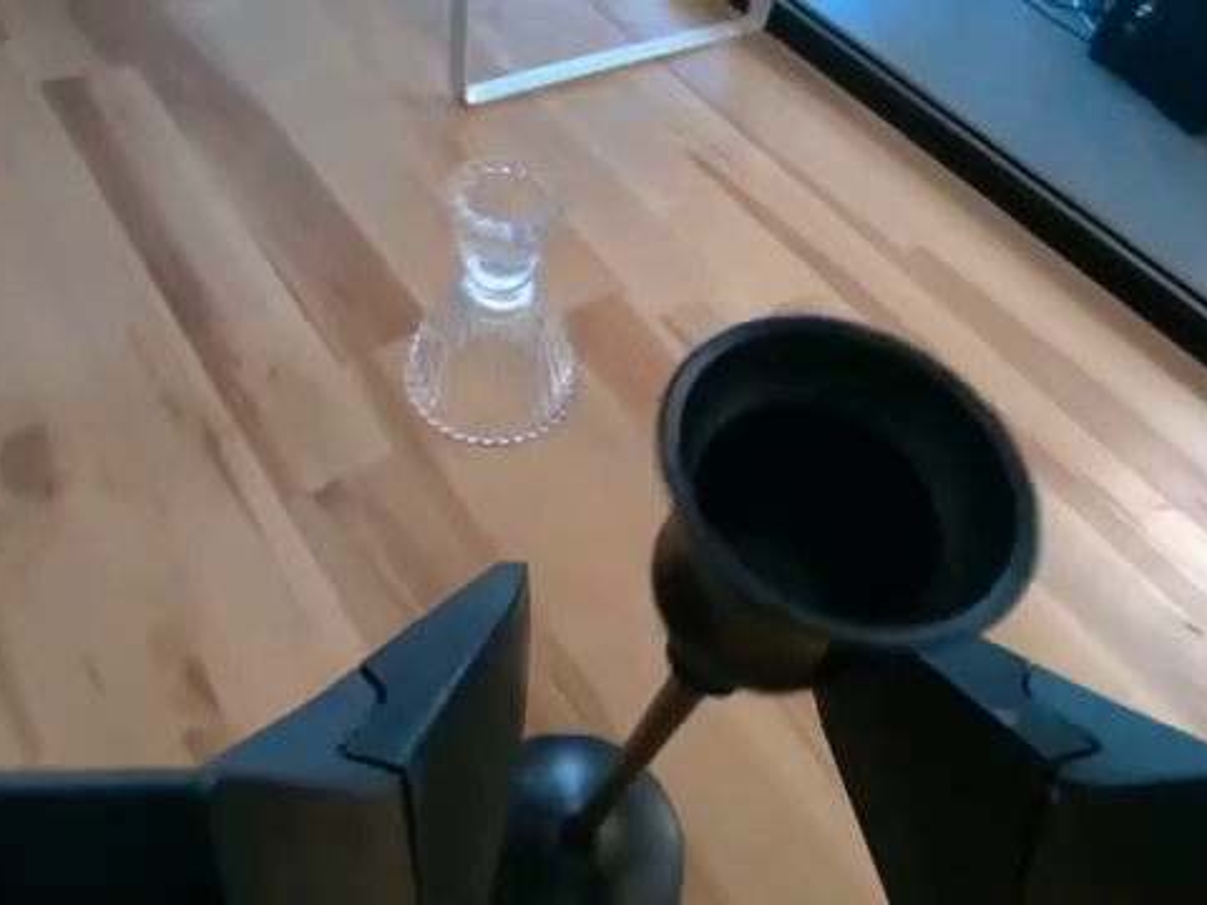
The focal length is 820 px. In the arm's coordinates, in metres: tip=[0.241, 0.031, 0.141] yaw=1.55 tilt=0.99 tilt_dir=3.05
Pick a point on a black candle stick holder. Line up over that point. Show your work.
Black candle stick holder: pixel (841, 506)
Going straight down, the gripper lands at: (684, 592)
Offset right in the image: about 0.012 m
Offset up in the image: about -0.002 m
Image right, in the arm's axes = (cos(yaw), sin(yaw)) = (cos(1.55), sin(1.55)) = (0.021, 1.000)
Image up, in the arm's axes = (-sin(yaw), cos(yaw)) = (-1.000, 0.021)
Move = offset right * image right + offset up * image up = 0.012 * (0.021, 1.000) + (-0.002) * (-1.000, 0.021) = (0.002, 0.012) m
Goal = tip + move = (0.241, 0.031) + (0.002, 0.012) = (0.243, 0.043) m
Length of the move = sqrt(0.002^2 + 0.012^2) = 0.012 m
Lined up before moving (within 0.02 m)? 0.012 < 0.02, so yes
